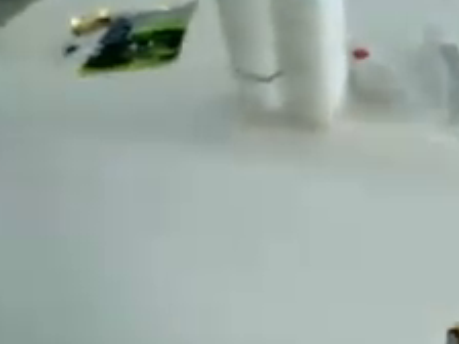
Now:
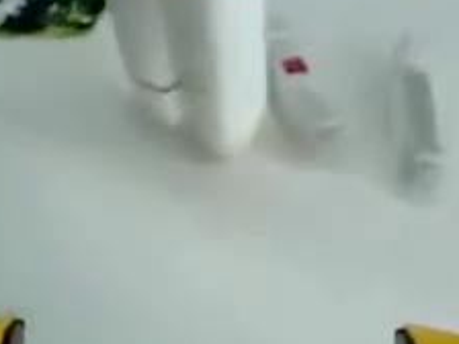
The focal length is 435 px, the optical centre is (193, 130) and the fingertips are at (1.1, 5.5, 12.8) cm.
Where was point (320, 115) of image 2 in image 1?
[392, 80]
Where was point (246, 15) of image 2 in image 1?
[334, 10]
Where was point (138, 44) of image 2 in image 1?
[249, 44]
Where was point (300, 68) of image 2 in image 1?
[364, 54]
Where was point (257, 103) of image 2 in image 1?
[342, 80]
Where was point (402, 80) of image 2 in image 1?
[440, 52]
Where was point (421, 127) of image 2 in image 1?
out of view
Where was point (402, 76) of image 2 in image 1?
[439, 49]
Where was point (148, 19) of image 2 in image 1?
[258, 23]
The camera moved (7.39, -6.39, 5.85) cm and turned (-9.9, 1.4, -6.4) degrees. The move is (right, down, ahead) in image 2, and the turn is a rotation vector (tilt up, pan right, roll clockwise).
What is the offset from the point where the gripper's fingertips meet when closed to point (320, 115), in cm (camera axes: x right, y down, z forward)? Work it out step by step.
Same point in image 1: (392, 80)
Lens distortion: large, but it mostly cancels out here
Corrected for the turn = (392, 80) rotated by (9.9, -1.4, 6.4) degrees = (394, 25)
Shift in y = 25 − 115 = -90 px
Pixels from centre = 25 − 130 = -105 px
Depth = (focal length × move down − pixels from centre × move ahead) / shift = (435 × (-6.39) − (-105) × 5.85) / (-90) = (-2779.65 − (-614.25)) / (-90) = -2165.4 / (-90) = 24.1 cm
Right of the camera ≈ 7.2 cm
Down from the camera ≈ -0.8 cm
From the fingertips = (right, down, depth) − fingertips = (7.2, -0.8, 24.1) − (1.1, 5.5, 12.8) = (6.1, -6.3, 11.3) cm
Between the fingers? no
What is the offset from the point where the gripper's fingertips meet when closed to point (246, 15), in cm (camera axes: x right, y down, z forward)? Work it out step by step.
Same point in image 1: (334, 10)
Lens distortion: too large to triangulate
Depth ≈ 19.4 cm
Right of the camera ≈ 2.4 cm
Down from the camera ≈ -5.3 cm
From the fingertips = (right, down, depth) − fingertips = (2.4, -5.3, 19.4) − (1.1, 5.5, 12.8) = (1.3, -10.8, 6.6) cm
Between the fingers? no
